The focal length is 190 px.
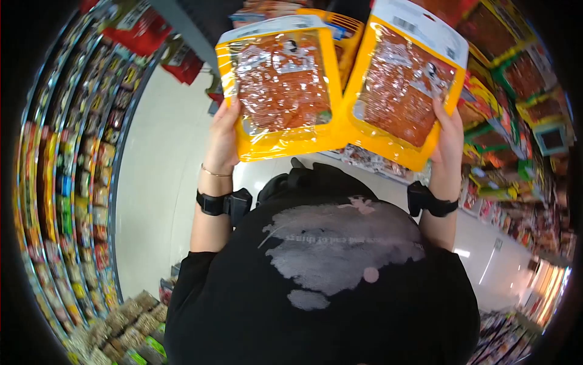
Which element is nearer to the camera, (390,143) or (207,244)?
(390,143)

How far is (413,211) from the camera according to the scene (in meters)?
0.32

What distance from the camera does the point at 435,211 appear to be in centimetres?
26.8

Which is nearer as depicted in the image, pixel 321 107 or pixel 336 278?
pixel 336 278

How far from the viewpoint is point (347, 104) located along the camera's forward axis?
0.829ft

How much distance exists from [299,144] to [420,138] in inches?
8.04

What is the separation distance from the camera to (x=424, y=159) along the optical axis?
0.27 m

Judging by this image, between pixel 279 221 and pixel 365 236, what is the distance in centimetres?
9.5

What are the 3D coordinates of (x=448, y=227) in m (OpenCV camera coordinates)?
(0.293, 0.077, 0.269)

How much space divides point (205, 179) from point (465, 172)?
5.985 ft

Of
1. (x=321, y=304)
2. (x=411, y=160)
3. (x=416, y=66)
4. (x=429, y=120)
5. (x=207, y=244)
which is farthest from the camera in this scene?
(x=207, y=244)

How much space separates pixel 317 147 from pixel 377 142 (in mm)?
99

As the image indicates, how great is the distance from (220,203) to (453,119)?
0.41 meters

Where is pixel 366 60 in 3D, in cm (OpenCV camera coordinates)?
(10.1, -18.7, 21.2)

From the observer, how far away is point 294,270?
0.526 feet

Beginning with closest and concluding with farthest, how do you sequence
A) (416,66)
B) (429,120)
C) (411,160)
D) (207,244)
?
(416,66) < (429,120) < (411,160) < (207,244)

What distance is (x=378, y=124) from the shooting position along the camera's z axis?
0.849 ft

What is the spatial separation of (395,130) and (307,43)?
193 millimetres

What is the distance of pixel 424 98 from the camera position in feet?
0.71

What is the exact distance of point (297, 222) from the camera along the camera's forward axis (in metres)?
0.20

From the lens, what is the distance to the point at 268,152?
285 mm

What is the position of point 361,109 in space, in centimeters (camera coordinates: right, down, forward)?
(9.6, -11.9, 25.2)

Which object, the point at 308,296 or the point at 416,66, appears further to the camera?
the point at 416,66
